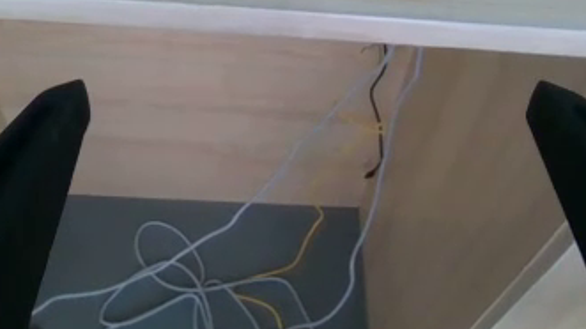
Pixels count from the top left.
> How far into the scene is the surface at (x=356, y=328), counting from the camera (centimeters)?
116.9
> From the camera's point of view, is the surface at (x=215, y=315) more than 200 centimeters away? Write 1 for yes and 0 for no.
0
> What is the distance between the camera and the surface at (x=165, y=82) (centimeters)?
96.9
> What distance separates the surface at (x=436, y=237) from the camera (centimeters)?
83.4
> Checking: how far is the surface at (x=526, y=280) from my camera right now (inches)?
23.5
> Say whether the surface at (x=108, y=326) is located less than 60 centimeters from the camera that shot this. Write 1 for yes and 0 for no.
0
